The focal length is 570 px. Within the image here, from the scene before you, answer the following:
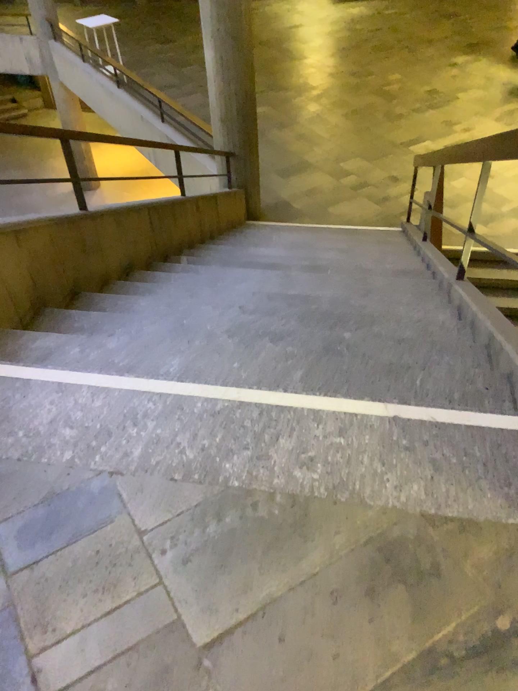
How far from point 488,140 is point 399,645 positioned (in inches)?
99.0

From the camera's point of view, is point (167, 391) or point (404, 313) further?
point (404, 313)

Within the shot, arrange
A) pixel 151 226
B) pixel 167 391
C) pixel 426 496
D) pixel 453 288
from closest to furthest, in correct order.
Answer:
pixel 426 496
pixel 167 391
pixel 453 288
pixel 151 226

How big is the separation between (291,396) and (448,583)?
67cm

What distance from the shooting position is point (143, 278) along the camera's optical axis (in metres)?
3.49

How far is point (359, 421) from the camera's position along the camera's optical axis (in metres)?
1.64

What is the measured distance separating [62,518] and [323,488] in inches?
26.0

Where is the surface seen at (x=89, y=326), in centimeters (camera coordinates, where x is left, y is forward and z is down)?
(72, 244, -5)

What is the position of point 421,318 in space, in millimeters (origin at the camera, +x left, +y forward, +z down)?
(-792, 2766, -95)

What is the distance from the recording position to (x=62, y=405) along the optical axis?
172cm

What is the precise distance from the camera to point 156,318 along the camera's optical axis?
262 centimetres

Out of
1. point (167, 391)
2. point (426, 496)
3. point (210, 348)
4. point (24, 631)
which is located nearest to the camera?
point (24, 631)

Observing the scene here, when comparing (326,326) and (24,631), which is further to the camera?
(326,326)

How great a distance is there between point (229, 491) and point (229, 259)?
9.46 ft

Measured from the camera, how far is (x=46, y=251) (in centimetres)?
258

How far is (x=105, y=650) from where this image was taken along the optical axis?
119 centimetres

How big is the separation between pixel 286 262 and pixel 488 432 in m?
2.69

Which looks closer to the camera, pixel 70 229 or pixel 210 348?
pixel 210 348

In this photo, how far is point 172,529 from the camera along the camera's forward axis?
4.56ft

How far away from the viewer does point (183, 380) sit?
1935 millimetres

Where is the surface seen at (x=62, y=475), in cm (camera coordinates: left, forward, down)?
(52, 152, 37)

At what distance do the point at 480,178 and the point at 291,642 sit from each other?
250cm

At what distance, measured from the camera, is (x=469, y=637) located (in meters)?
1.19
